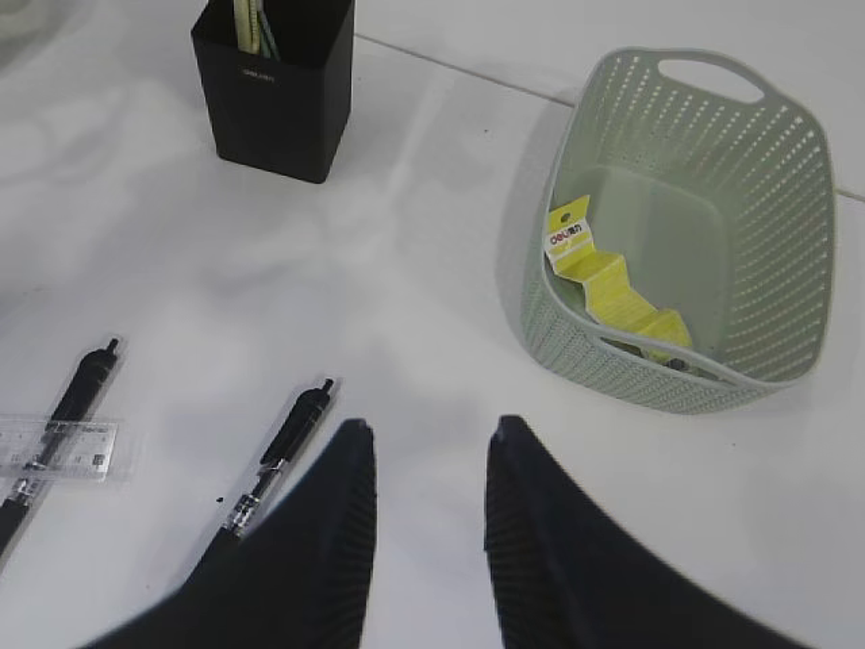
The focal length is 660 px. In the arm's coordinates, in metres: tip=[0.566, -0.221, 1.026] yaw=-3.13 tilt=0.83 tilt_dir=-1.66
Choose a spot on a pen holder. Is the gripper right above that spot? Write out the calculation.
Pen holder: at (277, 96)
Going straight down, the gripper lands at: (369, 530)
Offset right in the picture ≈ -0.059 m
Offset up in the picture ≈ 0.234 m
Picture right, in the arm's axes = (cos(yaw), sin(yaw)) = (cos(-3.13), sin(-3.13)) = (-1.000, -0.012)
Picture up, in the arm's axes = (-sin(yaw), cos(yaw)) = (0.012, -1.000)
Move = offset right * picture right + offset up * picture up = -0.059 * (-1.000, -0.012) + 0.234 * (0.012, -1.000) = (0.062, -0.233) m
Goal = tip + move = (0.566, -0.221) + (0.062, -0.233) = (0.628, -0.454) m
Length of the move = sqrt(0.062^2 + (-0.233)^2) = 0.241 m
Lined up (within 0.02 m)? 0.241 >= 0.02, so no
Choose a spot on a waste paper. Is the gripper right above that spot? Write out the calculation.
Waste paper: at (615, 277)
Going straight down, the gripper lands at: (369, 530)
Offset right in the picture ≈ 0.155 m
Offset up in the picture ≈ 0.152 m
Picture right, in the arm's axes = (cos(yaw), sin(yaw)) = (cos(-3.13), sin(-3.13)) = (-1.000, -0.012)
Picture up, in the arm's axes = (-sin(yaw), cos(yaw)) = (0.012, -1.000)
Move = offset right * picture right + offset up * picture up = 0.155 * (-1.000, -0.012) + 0.152 * (0.012, -1.000) = (-0.153, -0.154) m
Goal = tip + move = (0.566, -0.221) + (-0.153, -0.154) = (0.413, -0.375) m
Length of the move = sqrt((-0.153)^2 + (-0.154)^2) = 0.217 m
Lined up (within 0.02 m)? 0.217 >= 0.02, so no
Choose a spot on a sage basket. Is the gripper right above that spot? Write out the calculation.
Sage basket: at (796, 203)
Going straight down, the gripper lands at: (369, 530)
Offset right in the picture ≈ 0.257 m
Offset up in the picture ≈ 0.187 m
Picture right, in the arm's axes = (cos(yaw), sin(yaw)) = (cos(-3.13), sin(-3.13)) = (-1.000, -0.012)
Picture up, in the arm's axes = (-sin(yaw), cos(yaw)) = (0.012, -1.000)
Move = offset right * picture right + offset up * picture up = 0.257 * (-1.000, -0.012) + 0.187 * (0.012, -1.000) = (-0.255, -0.190) m
Goal = tip + move = (0.566, -0.221) + (-0.255, -0.190) = (0.311, -0.411) m
Length of the move = sqrt((-0.255)^2 + (-0.190)^2) = 0.318 m
Lined up (within 0.02 m)? 0.318 >= 0.02, so no
